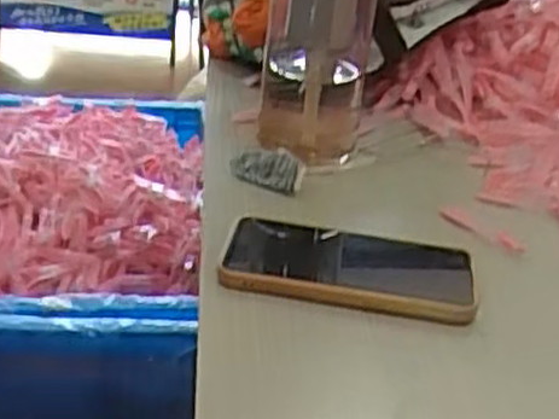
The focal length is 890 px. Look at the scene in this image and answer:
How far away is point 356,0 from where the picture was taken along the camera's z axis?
2.110ft

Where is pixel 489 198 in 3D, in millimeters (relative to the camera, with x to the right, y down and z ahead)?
(159, -8, 670)

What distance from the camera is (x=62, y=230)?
1189 mm

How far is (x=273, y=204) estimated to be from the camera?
2.018 ft

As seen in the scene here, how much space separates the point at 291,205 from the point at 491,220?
14.9 cm

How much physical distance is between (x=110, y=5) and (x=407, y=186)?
87.77 inches

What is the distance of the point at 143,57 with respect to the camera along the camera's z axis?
9.490 feet

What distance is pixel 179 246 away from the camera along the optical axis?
4.011 feet

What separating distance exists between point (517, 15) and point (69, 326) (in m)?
0.600

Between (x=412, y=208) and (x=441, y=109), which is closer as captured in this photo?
(x=412, y=208)

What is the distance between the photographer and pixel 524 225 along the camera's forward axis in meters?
0.643

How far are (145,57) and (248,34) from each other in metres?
2.140

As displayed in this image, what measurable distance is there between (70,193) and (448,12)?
62.8 cm

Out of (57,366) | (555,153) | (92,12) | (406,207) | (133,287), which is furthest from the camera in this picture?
(92,12)

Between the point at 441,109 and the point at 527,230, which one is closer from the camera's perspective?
the point at 527,230

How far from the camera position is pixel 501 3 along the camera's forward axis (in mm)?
862

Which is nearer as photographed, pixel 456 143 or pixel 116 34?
pixel 456 143

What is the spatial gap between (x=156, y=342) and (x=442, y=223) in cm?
49.5

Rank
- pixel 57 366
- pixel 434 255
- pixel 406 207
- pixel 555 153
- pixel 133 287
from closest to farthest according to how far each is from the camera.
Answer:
pixel 434 255 → pixel 406 207 → pixel 555 153 → pixel 57 366 → pixel 133 287

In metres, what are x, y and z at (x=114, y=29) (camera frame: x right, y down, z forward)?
(-0.516, -0.562, 2.774)

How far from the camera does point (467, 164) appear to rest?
0.721 metres

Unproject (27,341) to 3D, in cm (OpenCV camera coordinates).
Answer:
(-28.6, 14.9, 103.1)

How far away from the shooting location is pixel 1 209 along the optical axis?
1.226m
